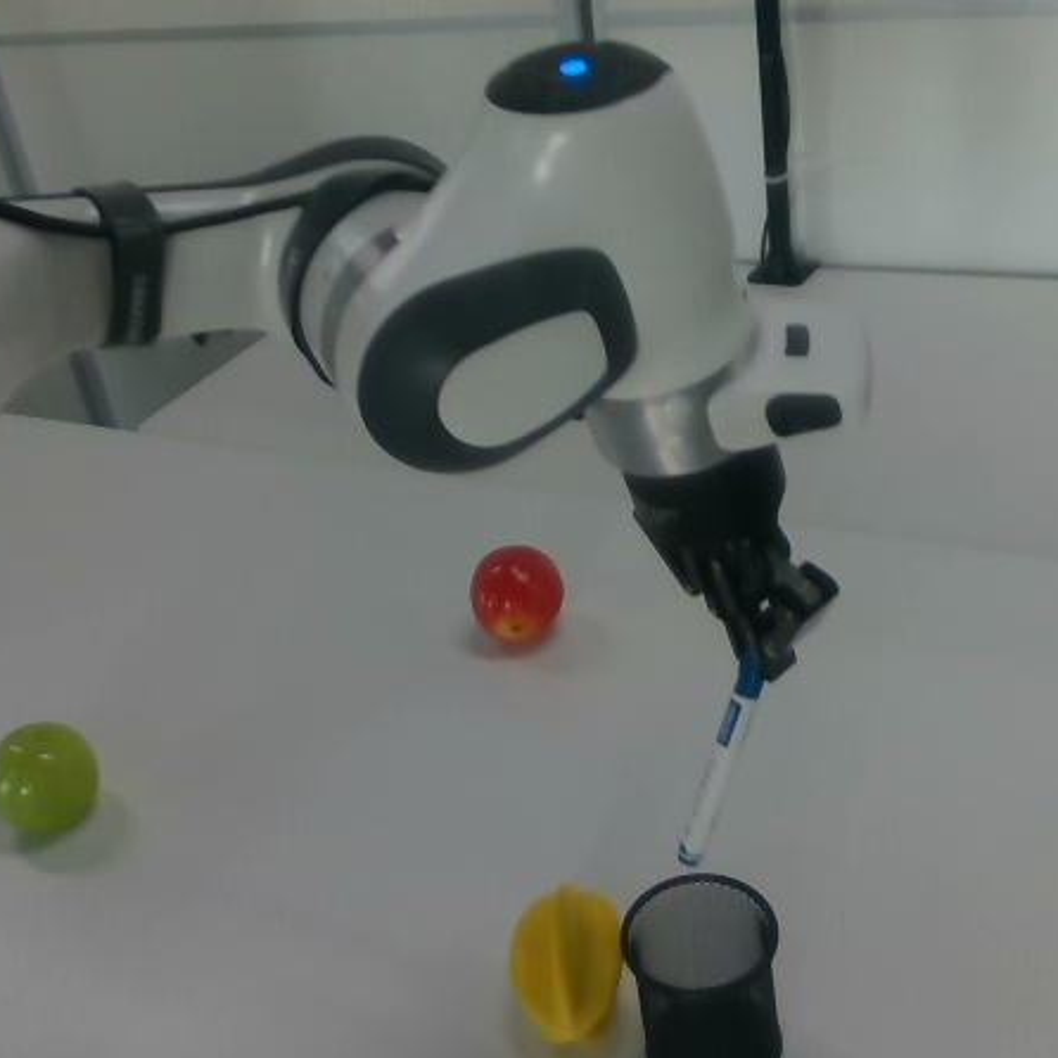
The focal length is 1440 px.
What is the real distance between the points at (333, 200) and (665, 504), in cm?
19.9
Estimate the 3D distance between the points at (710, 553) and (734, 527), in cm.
5.3
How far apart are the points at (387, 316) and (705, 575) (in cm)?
26.6
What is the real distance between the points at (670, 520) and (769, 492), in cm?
4.8
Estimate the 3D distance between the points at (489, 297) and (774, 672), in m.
0.317
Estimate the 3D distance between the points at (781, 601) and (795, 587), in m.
0.014
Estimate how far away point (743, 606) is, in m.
0.725
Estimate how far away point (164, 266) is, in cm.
59.0
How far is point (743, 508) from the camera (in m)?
0.666
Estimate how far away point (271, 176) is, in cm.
61.8
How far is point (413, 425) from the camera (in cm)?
55.0
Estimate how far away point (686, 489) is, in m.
0.651
